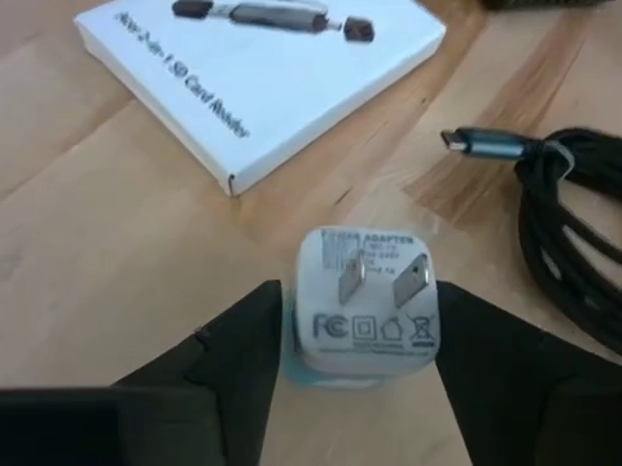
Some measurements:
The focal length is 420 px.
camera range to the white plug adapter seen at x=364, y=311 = 9.2 cm
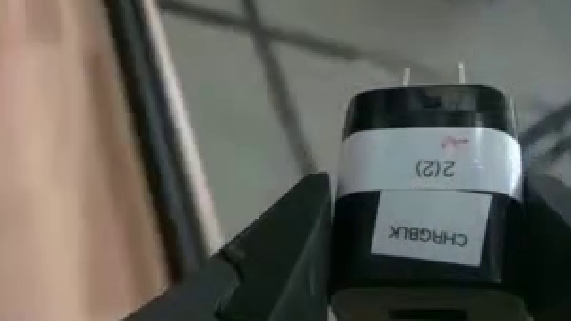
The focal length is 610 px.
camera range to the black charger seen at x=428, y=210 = 9.2 cm
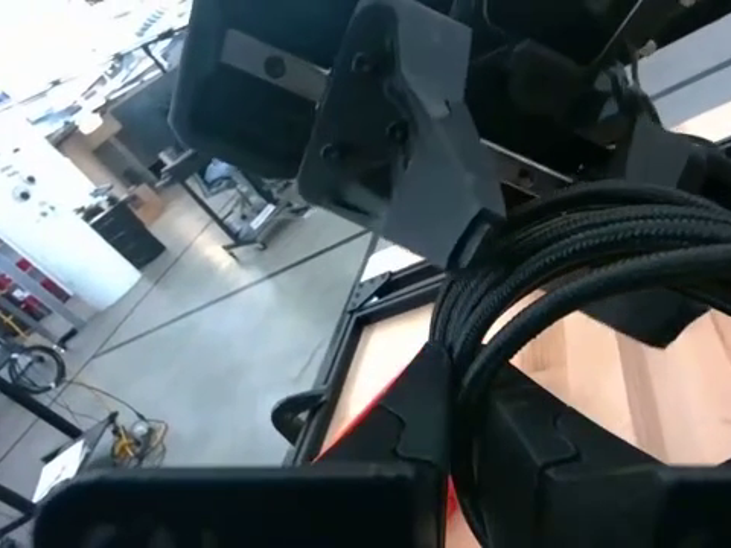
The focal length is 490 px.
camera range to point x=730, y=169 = 15.0 cm
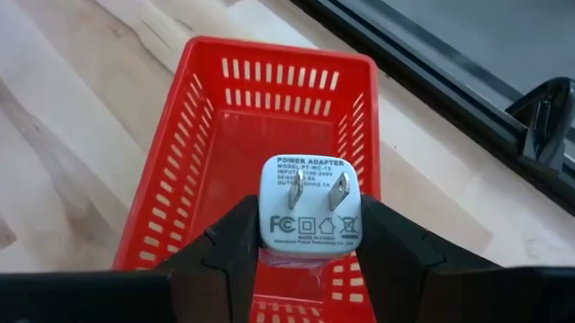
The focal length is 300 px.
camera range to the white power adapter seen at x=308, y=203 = 9.3 cm
